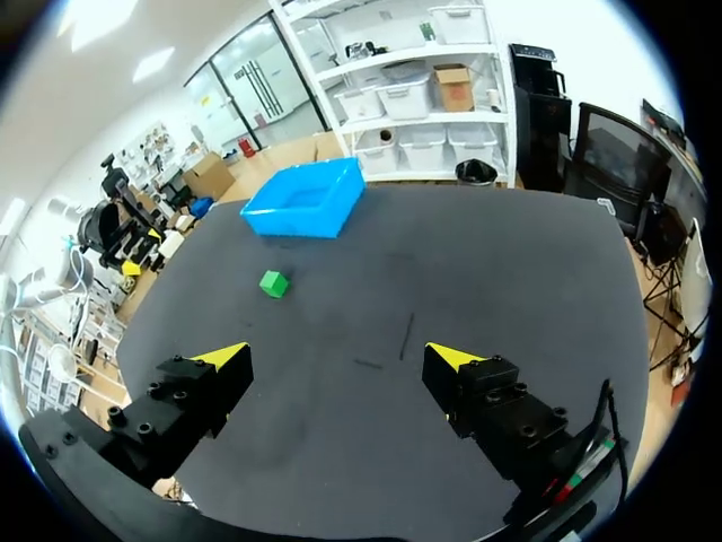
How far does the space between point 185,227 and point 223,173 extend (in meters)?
1.023

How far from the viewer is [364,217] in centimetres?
42.6

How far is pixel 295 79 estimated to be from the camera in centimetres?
268.4

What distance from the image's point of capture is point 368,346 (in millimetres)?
271

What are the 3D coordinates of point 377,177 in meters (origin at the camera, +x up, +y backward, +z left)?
(0.616, -1.628, -0.212)

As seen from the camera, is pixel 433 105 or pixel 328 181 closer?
pixel 328 181

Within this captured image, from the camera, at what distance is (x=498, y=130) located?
1.194 metres

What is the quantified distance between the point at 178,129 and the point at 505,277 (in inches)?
222.62

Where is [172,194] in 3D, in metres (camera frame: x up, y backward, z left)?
(1.284, -3.422, 3.261)

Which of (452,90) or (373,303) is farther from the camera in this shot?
(452,90)

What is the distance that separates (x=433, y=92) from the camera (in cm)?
107.4

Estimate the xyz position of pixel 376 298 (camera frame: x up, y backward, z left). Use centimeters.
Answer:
(-4.6, -31.0, -3.7)

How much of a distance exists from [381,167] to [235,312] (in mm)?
1464

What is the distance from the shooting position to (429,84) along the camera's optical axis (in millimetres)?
995

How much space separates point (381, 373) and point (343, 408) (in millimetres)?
59

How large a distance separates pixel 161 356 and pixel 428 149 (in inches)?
62.50

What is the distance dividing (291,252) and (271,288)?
4.01 inches

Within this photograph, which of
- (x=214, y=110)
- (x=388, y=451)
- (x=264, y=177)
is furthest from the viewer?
(x=214, y=110)

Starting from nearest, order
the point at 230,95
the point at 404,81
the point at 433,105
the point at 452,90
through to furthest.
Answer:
the point at 452,90
the point at 404,81
the point at 433,105
the point at 230,95

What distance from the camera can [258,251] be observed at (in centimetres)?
48.0

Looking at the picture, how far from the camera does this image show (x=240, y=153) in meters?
4.004

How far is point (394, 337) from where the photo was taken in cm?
26.7

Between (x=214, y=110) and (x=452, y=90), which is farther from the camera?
(x=214, y=110)
